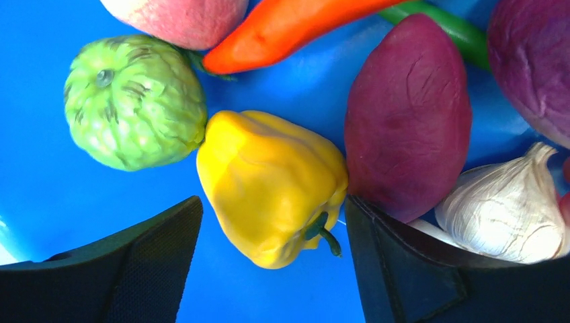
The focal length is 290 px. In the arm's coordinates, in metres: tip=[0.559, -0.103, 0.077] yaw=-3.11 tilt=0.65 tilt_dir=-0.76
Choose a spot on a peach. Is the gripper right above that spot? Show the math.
Peach: pixel (181, 17)
Where the gripper would land: (273, 201)
Gap right in the picture ≈ -0.041 m
Gap up in the picture ≈ 0.084 m
Picture right, in the arm's axes = (cos(yaw), sin(yaw)) = (cos(-3.11), sin(-3.11)) = (-1.000, -0.032)
Picture up, in the arm's axes = (-sin(yaw), cos(yaw)) = (0.032, -1.000)
Move = gap right * picture right + gap up * picture up = -0.041 * (-1.000, -0.032) + 0.084 * (0.032, -1.000) = (0.044, -0.083) m
New position = tip + move = (0.559, -0.103) + (0.044, -0.083) = (0.603, -0.186) m
Length of the move = sqrt(0.044^2 + (-0.083)^2) = 0.094 m
Lined up (within 0.02 m)? 0.094 >= 0.02, so no
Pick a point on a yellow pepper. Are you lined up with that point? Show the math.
Yellow pepper: pixel (265, 167)
Where the gripper would land: (273, 201)
Gap right in the picture ≈ 0.004 m
Gap up in the picture ≈ 0.025 m
Picture right, in the arm's axes = (cos(yaw), sin(yaw)) = (cos(-3.11), sin(-3.11)) = (-1.000, -0.032)
Picture up, in the arm's axes = (-sin(yaw), cos(yaw)) = (0.032, -1.000)
Move = gap right * picture right + gap up * picture up = 0.004 * (-1.000, -0.032) + 0.025 * (0.032, -1.000) = (-0.003, -0.025) m
New position = tip + move = (0.559, -0.103) + (-0.003, -0.025) = (0.556, -0.128) m
Length of the move = sqrt((-0.003)^2 + (-0.025)^2) = 0.025 m
Lined up (within 0.02 m)? 0.025 >= 0.02, so no
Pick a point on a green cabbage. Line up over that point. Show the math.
Green cabbage: pixel (134, 100)
Where the gripper would land: (273, 201)
Gap right in the picture ≈ -0.049 m
Gap up in the picture ≈ 0.053 m
Picture right, in the arm's axes = (cos(yaw), sin(yaw)) = (cos(-3.11), sin(-3.11)) = (-1.000, -0.032)
Picture up, in the arm's axes = (-sin(yaw), cos(yaw)) = (0.032, -1.000)
Move = gap right * picture right + gap up * picture up = -0.049 * (-1.000, -0.032) + 0.053 * (0.032, -1.000) = (0.051, -0.051) m
New position = tip + move = (0.559, -0.103) + (0.051, -0.051) = (0.610, -0.154) m
Length of the move = sqrt(0.051^2 + (-0.051)^2) = 0.072 m
Lined up already (within 0.02 m)? 0.072 >= 0.02, so no
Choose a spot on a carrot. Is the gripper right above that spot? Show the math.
Carrot: pixel (281, 30)
Where the gripper would land: (273, 201)
Gap right in the picture ≈ 0.003 m
Gap up in the picture ≈ 0.079 m
Picture right, in the arm's axes = (cos(yaw), sin(yaw)) = (cos(-3.11), sin(-3.11)) = (-1.000, -0.032)
Picture up, in the arm's axes = (-sin(yaw), cos(yaw)) = (0.032, -1.000)
Move = gap right * picture right + gap up * picture up = 0.003 * (-1.000, -0.032) + 0.079 * (0.032, -1.000) = (0.000, -0.079) m
New position = tip + move = (0.559, -0.103) + (0.000, -0.079) = (0.559, -0.182) m
Length of the move = sqrt(0.000^2 + (-0.079)^2) = 0.079 m
Lined up (within 0.02 m)? 0.079 >= 0.02, so no
